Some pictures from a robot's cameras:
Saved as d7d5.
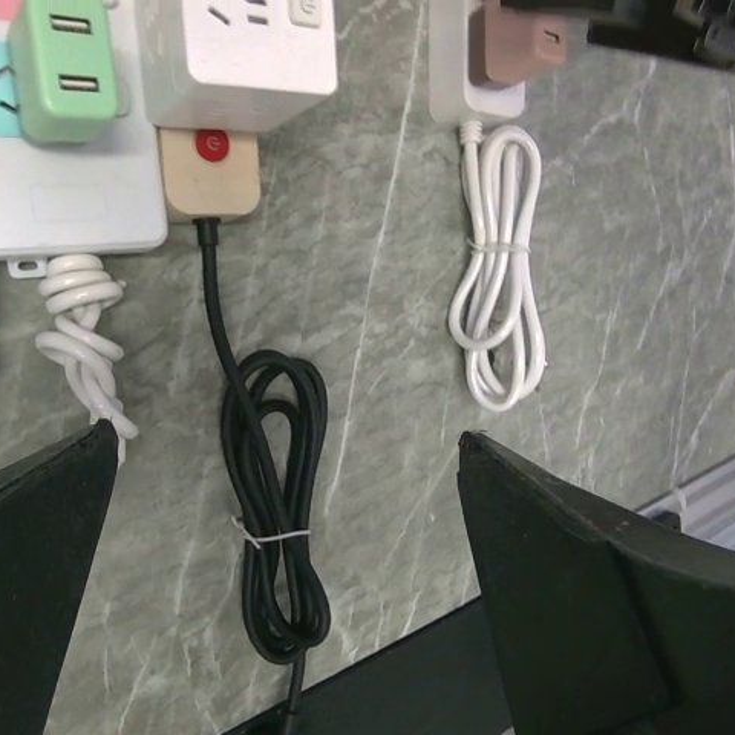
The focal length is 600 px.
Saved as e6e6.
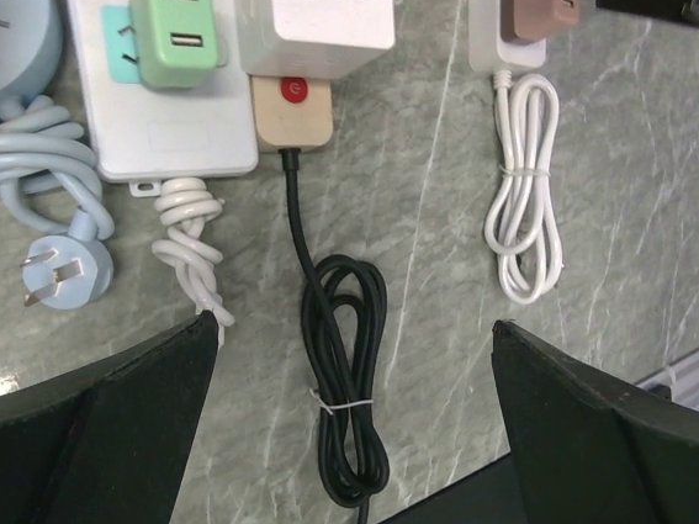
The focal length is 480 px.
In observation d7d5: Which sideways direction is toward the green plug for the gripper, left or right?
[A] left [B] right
A
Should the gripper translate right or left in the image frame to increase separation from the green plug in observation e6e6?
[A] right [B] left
A
